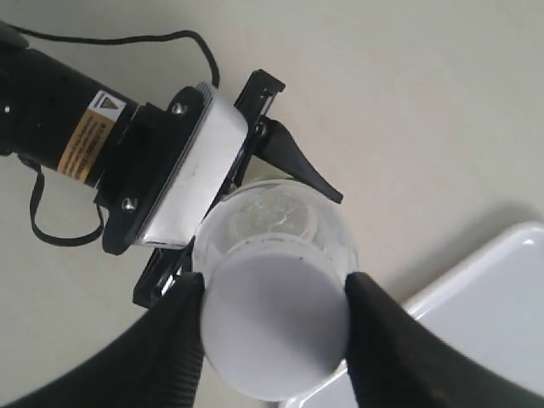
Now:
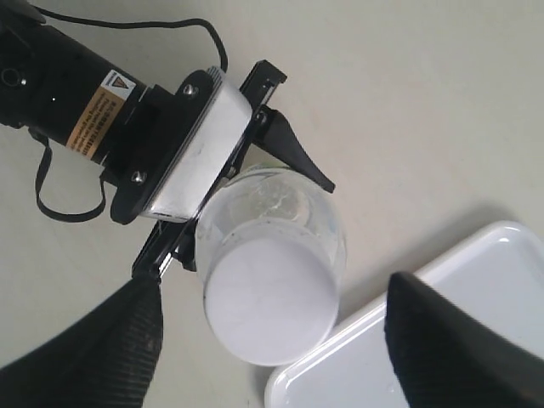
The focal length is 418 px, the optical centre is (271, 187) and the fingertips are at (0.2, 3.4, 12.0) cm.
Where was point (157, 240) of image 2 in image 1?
[157, 264]
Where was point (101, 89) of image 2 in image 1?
[89, 112]
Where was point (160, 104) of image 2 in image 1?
[151, 124]
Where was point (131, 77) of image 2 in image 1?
[121, 96]
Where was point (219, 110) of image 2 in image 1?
[211, 128]
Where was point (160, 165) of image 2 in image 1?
[152, 189]
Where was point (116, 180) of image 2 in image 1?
[108, 206]
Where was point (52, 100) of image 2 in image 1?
[37, 127]
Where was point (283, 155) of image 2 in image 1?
[285, 167]
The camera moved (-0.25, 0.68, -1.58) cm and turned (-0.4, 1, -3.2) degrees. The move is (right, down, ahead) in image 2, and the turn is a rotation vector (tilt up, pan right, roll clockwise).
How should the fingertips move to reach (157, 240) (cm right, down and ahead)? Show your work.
Match in image 1: (157, 264)
Lens distortion: small, but the shift is too small to rely on once the turn is undone
Estimated depth ≈ 26.9 cm
Right of the camera = (x - centre x) × depth / focal length = (157 - 271) × 26.9 / 418 = -7.3 cm
Down from the camera = (y - centre y) × depth / focal length = (240 - 187) × 26.9 / 418 = 3.4 cm
From the fingertips = (right, down, depth) - fingertips = (-7.3, 3.4, 26.9) - (0.2, 3.4, 12.0) = (-7.5, 0.0, 14.9) cm
Would the fingertips close on that exact spot? no
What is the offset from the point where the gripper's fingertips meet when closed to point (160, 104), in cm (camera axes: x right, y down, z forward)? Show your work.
Match in image 1: (151, 124)
Lens distortion: small
Without the rotation = (151, 124) rotated by (0.4, -1, 3.2) degrees = (147, 114)
Shift in x = 147 - 160 = -13 px
Pixels from centre = 147 - 271 = -124 px
Depth = (focal length × move right - pixels from centre × move ahead) / shift = (418 × (-0.25) - (-124) × (-1.58)) / (-13) = (-104.5 - 195.92) / (-13) = -300.42 / (-13) = 23.1 cm
Right of the camera = (x - centre x) × depth / focal length = (160 - 271) × 23.1 / 418 = -6.1 cm
Down from the camera = (y - centre y) × depth / focal length = (104 - 187) × 23.1 / 418 = -4.6 cm
From the fingertips = (right, down, depth) - fingertips = (-6.1, -4.6, 23.1) - (0.2, 3.4, 12.0) = (-6.3, -8.0, 11.1) cm
Would the fingertips close on that exact spot? no
